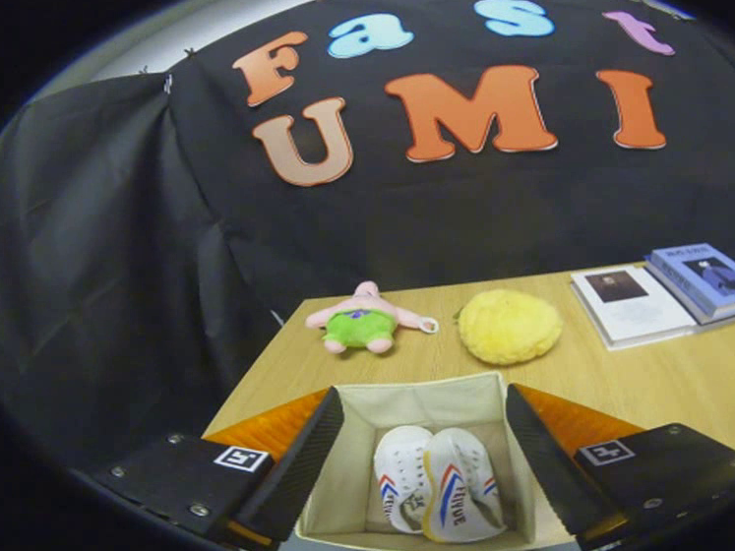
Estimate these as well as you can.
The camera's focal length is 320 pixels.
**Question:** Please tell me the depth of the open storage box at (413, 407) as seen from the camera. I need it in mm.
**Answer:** 340 millimetres

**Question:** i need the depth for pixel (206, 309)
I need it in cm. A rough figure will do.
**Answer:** 95 centimetres

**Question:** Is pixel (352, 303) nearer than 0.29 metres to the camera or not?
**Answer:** No

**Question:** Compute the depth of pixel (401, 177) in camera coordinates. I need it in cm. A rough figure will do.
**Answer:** 73 centimetres

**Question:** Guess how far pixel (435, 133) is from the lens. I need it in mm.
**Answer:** 645 millimetres

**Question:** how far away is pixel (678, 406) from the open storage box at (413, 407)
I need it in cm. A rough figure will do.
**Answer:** 37 centimetres

